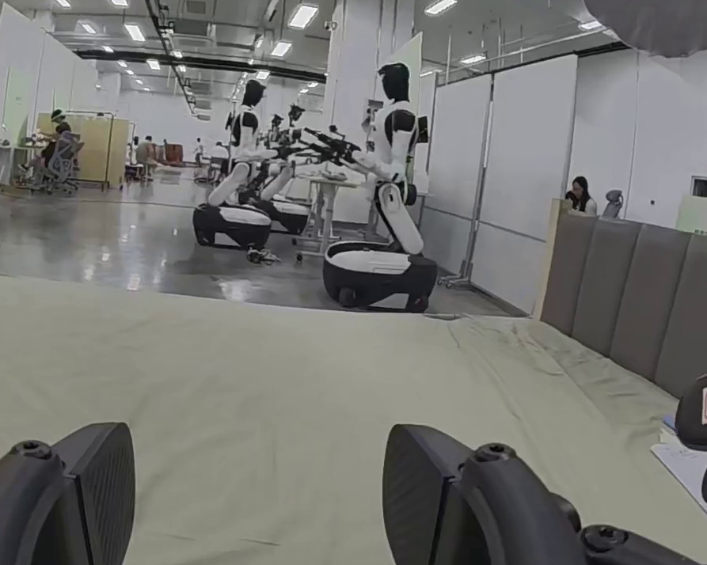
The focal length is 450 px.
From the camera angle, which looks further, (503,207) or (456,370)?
(503,207)

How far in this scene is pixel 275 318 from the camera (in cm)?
105.3

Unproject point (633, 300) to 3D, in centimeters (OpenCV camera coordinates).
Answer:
(70.5, 6.0, 100.8)

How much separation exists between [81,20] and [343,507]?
968.8 centimetres

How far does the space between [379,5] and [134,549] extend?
6.94m

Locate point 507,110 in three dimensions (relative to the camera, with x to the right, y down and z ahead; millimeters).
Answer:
(1248, -1287, 3245)

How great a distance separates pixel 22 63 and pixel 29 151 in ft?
5.55

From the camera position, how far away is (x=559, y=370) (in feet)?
3.13

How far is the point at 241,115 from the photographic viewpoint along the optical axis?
368.6 cm

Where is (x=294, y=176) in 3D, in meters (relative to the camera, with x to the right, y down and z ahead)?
(-0.661, -1.215, 5.003)

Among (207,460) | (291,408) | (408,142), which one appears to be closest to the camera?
(207,460)

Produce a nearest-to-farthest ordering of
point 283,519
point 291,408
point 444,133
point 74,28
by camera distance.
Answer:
point 283,519
point 291,408
point 444,133
point 74,28

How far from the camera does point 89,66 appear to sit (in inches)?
269.40

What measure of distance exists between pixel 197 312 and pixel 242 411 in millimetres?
432

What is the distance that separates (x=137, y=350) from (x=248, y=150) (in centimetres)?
333.8

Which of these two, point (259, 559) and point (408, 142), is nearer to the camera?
point (259, 559)

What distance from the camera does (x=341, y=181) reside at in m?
3.97

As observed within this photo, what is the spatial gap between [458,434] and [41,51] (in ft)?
30.15

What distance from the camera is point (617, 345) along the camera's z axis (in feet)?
3.43

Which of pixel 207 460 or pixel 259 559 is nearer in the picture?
pixel 259 559

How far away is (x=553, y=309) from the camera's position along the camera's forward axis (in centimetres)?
130.2

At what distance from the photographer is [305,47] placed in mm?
8147

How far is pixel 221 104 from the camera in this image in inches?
311.27
